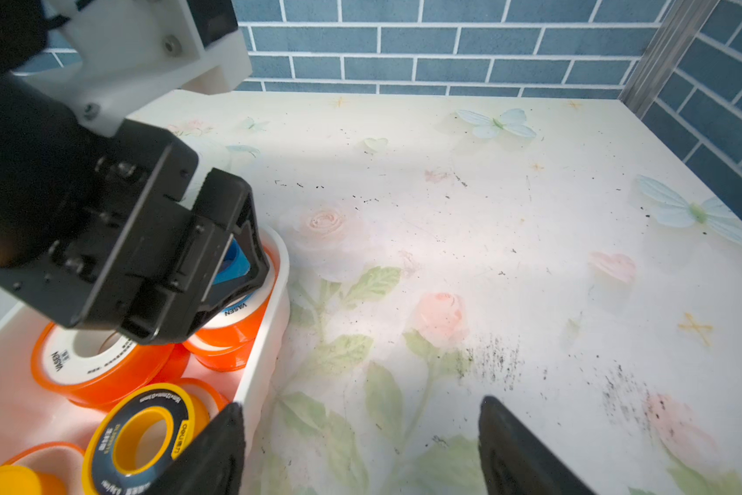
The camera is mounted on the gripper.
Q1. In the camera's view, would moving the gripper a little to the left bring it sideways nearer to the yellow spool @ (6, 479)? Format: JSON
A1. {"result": "yes"}

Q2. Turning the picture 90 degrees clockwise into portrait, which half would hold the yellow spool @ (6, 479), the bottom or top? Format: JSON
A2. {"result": "top"}

